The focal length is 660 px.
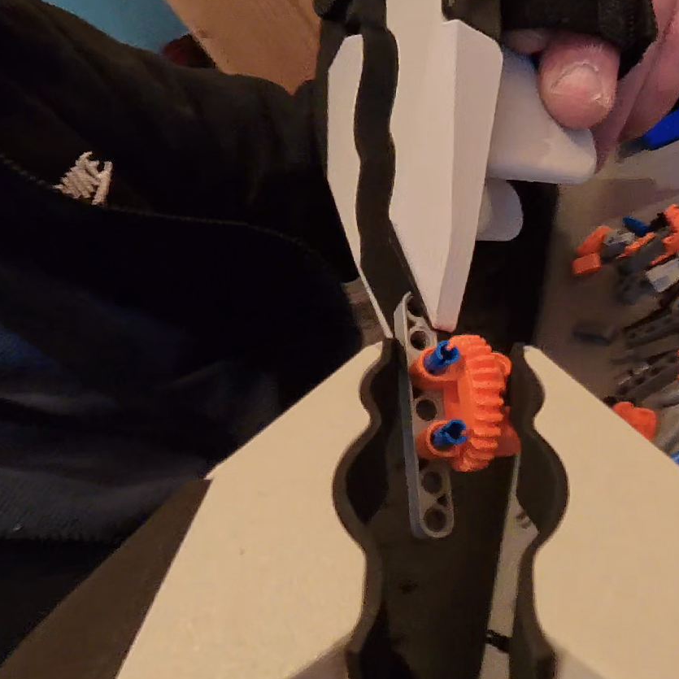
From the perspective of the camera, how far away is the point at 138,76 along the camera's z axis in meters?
0.408

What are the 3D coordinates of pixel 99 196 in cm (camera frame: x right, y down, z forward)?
(-11.3, -6.7, 36.1)

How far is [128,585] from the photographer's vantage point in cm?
7.9

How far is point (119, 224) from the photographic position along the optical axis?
0.343 metres

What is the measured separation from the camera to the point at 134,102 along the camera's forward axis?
0.398 meters

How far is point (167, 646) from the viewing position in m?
0.071

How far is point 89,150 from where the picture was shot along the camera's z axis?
0.375 meters

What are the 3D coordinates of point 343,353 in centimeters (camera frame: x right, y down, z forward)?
(0.7, 1.1, 40.5)

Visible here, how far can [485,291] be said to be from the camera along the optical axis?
36.8 centimetres

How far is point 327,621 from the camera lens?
0.232ft

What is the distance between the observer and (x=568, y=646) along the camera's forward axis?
0.063m

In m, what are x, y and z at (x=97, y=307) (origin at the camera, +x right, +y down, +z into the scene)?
(-0.113, -0.012, 0.352)
